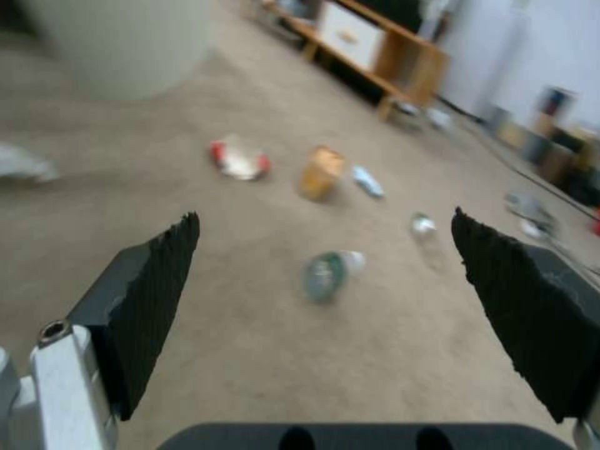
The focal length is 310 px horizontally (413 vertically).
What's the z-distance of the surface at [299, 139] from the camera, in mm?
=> That's 1136 mm.
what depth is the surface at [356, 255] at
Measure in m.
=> Roughly 0.671 m.
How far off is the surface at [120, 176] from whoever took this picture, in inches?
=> Close to 24.3 in.
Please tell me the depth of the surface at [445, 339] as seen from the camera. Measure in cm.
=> I'd estimate 66.1 cm.
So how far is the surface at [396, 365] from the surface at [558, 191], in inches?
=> Somewhere around 119.2 in.
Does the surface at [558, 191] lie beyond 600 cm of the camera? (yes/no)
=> No.
